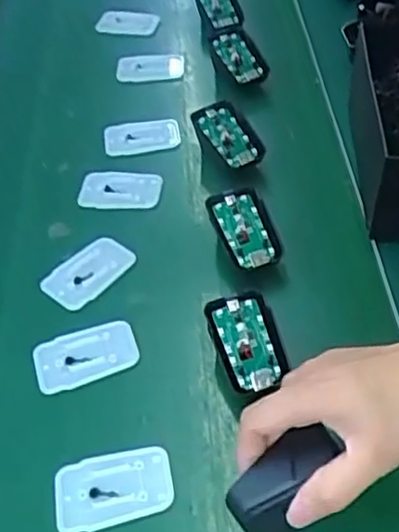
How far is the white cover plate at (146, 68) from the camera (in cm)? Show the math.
Edge pixels: (116, 70), (184, 66)
True size: about 7.4 cm
Size in the image = sqrt((184 - 116)^2 + (70 - 66)^2) = 68 px
Focal length: about 670 px
Depth = focal length * true size / size in the image = 670 * 7.4 / 68 = 72.9 cm
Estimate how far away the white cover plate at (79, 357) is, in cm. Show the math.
Edge pixels: (35, 373), (135, 340)
True size: about 7.5 cm
Size in the image = sqrt((135 - 35)^2 + (373 - 340)^2) = 105 px
Depth = focal length * true size / size in the image = 670 * 7.5 / 105 = 47.9 cm
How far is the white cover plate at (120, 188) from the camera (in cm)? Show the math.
Edge pixels: (79, 191), (161, 190)
True size: about 7.3 cm
Size in the image = sqrt((161 - 79)^2 + (191 - 190)^2) = 82 px
Depth = focal length * true size / size in the image = 670 * 7.3 / 82 = 59.6 cm
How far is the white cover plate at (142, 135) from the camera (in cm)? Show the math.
Edge pixels: (104, 142), (180, 134)
True size: about 7.4 cm
Size in the image = sqrt((180 - 104)^2 + (142 - 134)^2) = 76 px
Depth = focal length * true size / size in the image = 670 * 7.4 / 76 = 65.2 cm
